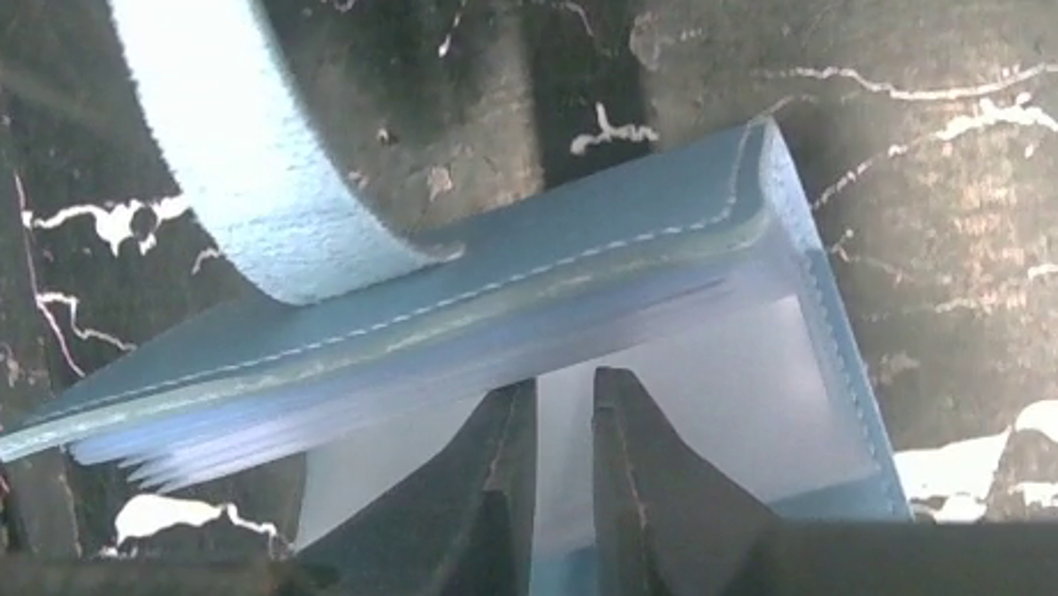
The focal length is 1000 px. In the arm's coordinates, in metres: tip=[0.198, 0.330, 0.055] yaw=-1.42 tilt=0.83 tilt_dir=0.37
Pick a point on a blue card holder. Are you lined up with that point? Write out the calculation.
Blue card holder: pixel (652, 272)
Spot straight below the gripper: (613, 346)
Offset right in the picture ~ 0.018 m
Offset up in the picture ~ 0.020 m
Picture right, in the arm's axes = (cos(yaw), sin(yaw)) = (cos(-1.42), sin(-1.42)) = (0.150, -0.989)
Picture up, in the arm's axes = (-sin(yaw), cos(yaw)) = (0.989, 0.150)
Move = offset right * picture right + offset up * picture up = 0.018 * (0.150, -0.989) + 0.020 * (0.989, 0.150) = (0.022, -0.015) m
Goal = tip + move = (0.198, 0.330) + (0.022, -0.015) = (0.220, 0.315) m
Distance to move = sqrt(0.022**2 + (-0.015)**2) = 0.027 m
Lined up (within 0.02 m)? 0.027 >= 0.02, so no
